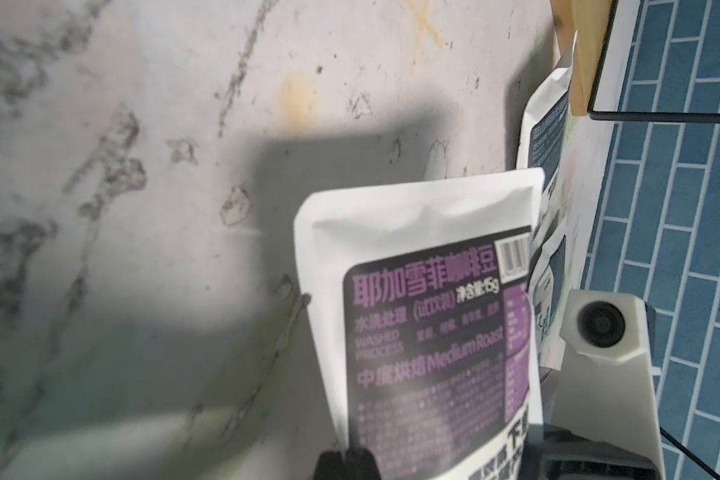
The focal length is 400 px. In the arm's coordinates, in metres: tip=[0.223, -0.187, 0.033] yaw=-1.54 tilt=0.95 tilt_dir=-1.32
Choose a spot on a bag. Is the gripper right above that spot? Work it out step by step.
Bag: pixel (437, 326)
Spot straight below the gripper: (280, 415)
Error right in the picture ≈ 0.034 m
Error up in the picture ≈ 0.018 m
Picture right, in the arm's axes = (cos(yaw), sin(yaw)) = (cos(-1.54), sin(-1.54)) = (0.031, -1.000)
Picture up, in the arm's axes = (-sin(yaw), cos(yaw)) = (1.000, 0.031)
Move = error right × picture right + error up × picture up = 0.034 × (0.031, -1.000) + 0.018 × (1.000, 0.031) = (0.019, -0.033) m
Goal = tip + move = (0.223, -0.187) + (0.019, -0.033) = (0.242, -0.220) m
Length of the move = √(0.019² + (-0.033)²) = 0.038 m
Lined up (within 0.02 m)? 0.038 ≥ 0.02, so no
